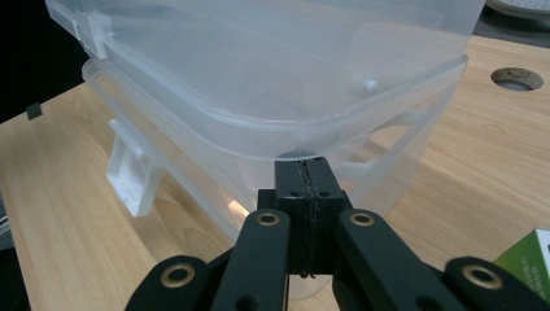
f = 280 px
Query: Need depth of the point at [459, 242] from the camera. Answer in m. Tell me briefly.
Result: The point at [459, 242] is at a depth of 0.215 m.
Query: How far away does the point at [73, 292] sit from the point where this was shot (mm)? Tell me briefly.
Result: The point at [73, 292] has a depth from the camera of 235 mm.
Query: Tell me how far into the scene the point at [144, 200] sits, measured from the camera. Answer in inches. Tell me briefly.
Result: The distance between the lens and the point at [144, 200] is 8.2 in.
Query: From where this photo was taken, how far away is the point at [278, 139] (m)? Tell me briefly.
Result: Relative to the camera, the point at [278, 139] sits at a depth of 0.095 m.
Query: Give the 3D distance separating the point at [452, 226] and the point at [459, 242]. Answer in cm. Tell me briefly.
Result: The distance separating the point at [452, 226] and the point at [459, 242] is roughly 1.4 cm.
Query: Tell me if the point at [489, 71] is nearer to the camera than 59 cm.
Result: yes
